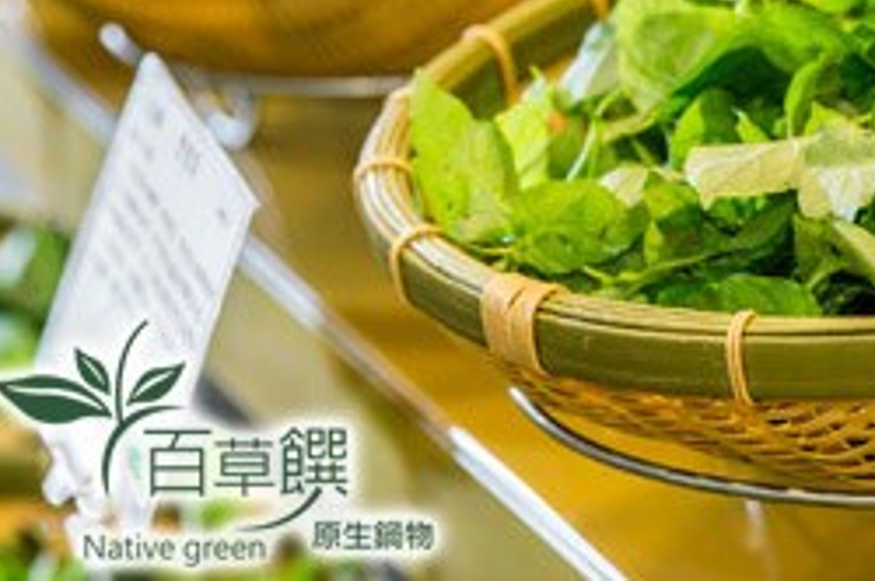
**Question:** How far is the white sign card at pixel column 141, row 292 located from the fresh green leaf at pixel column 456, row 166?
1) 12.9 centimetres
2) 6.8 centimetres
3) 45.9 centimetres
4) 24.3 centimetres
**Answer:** 1

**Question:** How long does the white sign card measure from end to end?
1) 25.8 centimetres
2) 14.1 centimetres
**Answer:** 2

